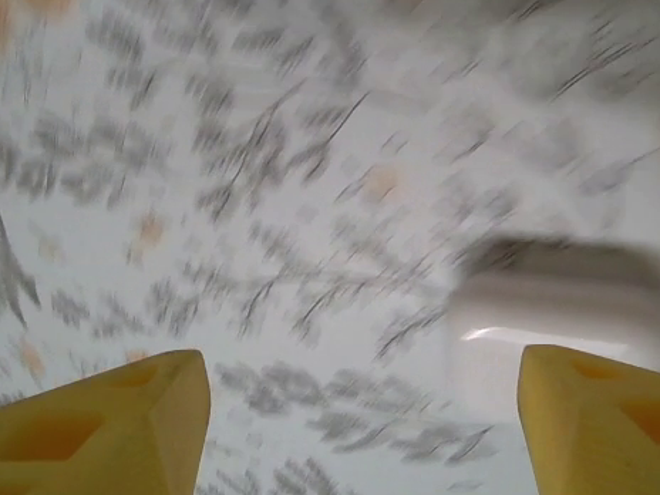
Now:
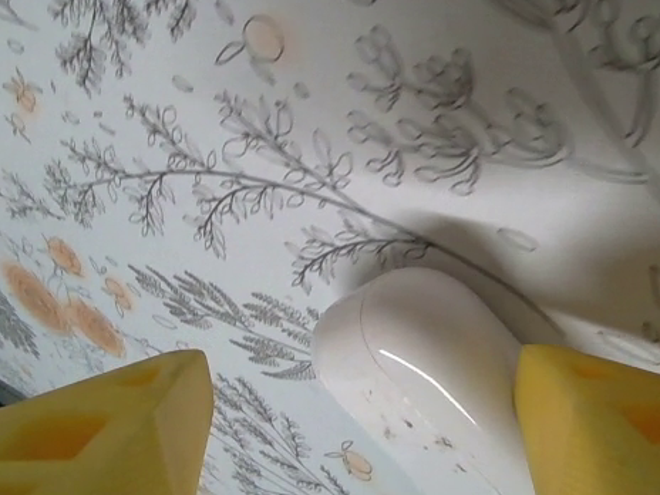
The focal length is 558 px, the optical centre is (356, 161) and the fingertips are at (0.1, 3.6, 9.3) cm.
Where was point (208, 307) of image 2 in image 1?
[291, 394]
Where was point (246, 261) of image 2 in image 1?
[336, 345]
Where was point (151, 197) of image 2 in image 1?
[256, 302]
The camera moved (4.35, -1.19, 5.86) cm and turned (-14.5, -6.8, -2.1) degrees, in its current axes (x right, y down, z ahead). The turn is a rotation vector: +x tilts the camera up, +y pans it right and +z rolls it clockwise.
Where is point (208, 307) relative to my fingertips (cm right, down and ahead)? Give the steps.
Match in image 1: (291, 394)
Lens distortion: small
Corrected for the turn = (291, 394) rotated by (14.5, 6.8, 2.1) degrees = (355, 239)
Parallax in x = 355 - 208 = 147 px
Pixels from centre = 355 - 356 = -1 px
Depth = (focal length * move right - pixels from centre * move ahead) / parallax = (558 * 4.35 - (-1) * 5.86) / 147 = (2427.3 - (-5.86)) / 147 = 2433.16 / 147 = 16.6 cm
Right of the camera = (x - centre x) * depth / focal length = (208 - 356) * 16.6 / 558 = -4.4 cm
Down from the camera = (y - centre y) * depth / focal length = (307 - 161) * 16.6 / 558 = 4.3 cm
Offset = (right, down, depth) - fingertips = (-4.4, 4.3, 16.6) - (0.1, 3.6, 9.3) = (-4.5, 0.7, 7.3) cm
Between the fingers? no
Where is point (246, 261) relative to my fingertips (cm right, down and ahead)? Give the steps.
Match in image 1: (336, 345)
Lens distortion: small
Corrected for the turn = (336, 345) rotated by (14.5, 6.8, 2.1) degrees = (398, 198)
Parallax in x = 398 - 246 = 152 px
Pixels from centre = 398 - 356 = 42 px
Depth = (focal length * move right - pixels from centre * move ahead) / parallax = (558 * 4.35 - 42 * 5.86) / 152 = (2427.3 - 246.12) / 152 = 2181.18 / 152 = 14.3 cm
Right of the camera = (x - centre x) * depth / focal length = (246 - 356) * 14.3 / 558 = -2.8 cm
Down from the camera = (y - centre y) * depth / focal length = (261 - 161) * 14.3 / 558 = 2.6 cm
Offset = (right, down, depth) - fingertips = (-2.8, 2.6, 14.3) - (0.1, 3.6, 9.3) = (-2.9, -1.0, 5.0) cm
Between the fingers? no
